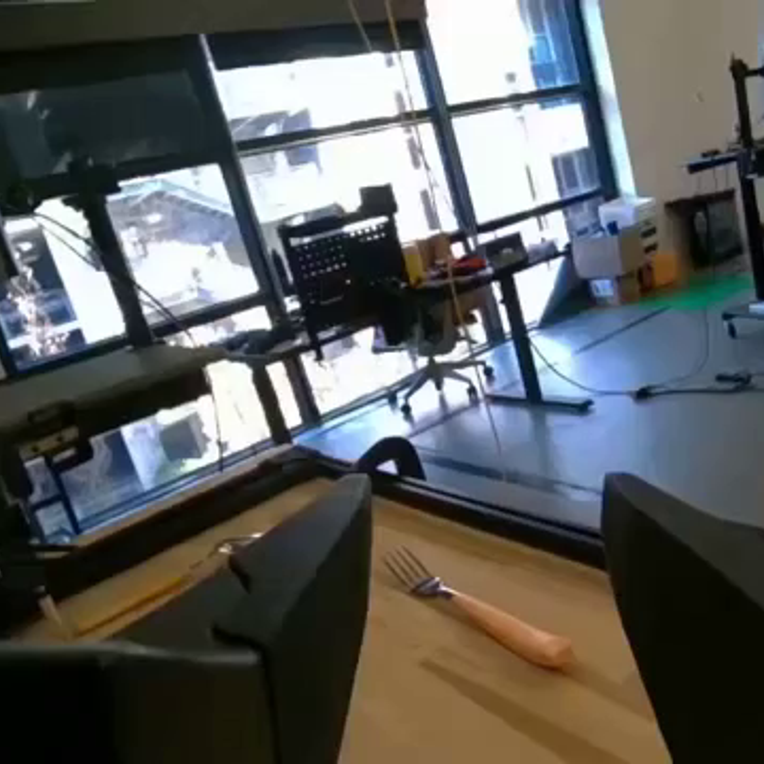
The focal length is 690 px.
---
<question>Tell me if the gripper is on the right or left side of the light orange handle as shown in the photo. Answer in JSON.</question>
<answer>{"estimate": "left"}</answer>
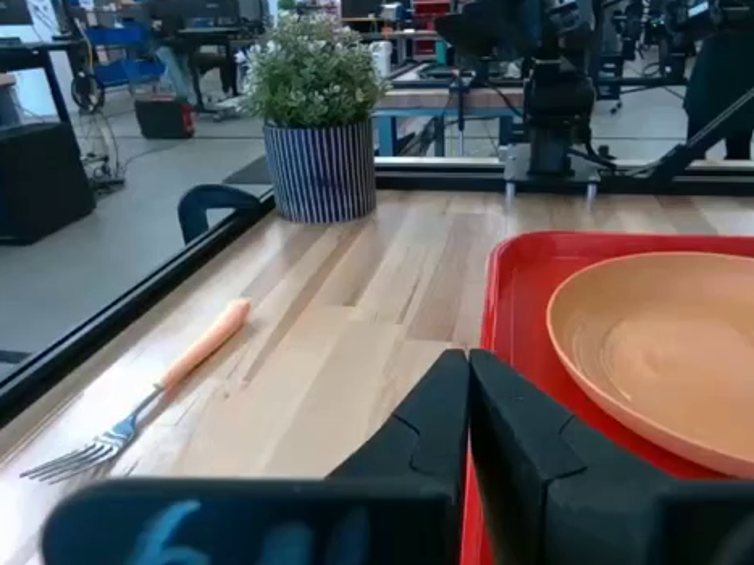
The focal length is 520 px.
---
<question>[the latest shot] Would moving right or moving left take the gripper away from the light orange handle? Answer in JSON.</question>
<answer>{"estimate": "right"}</answer>
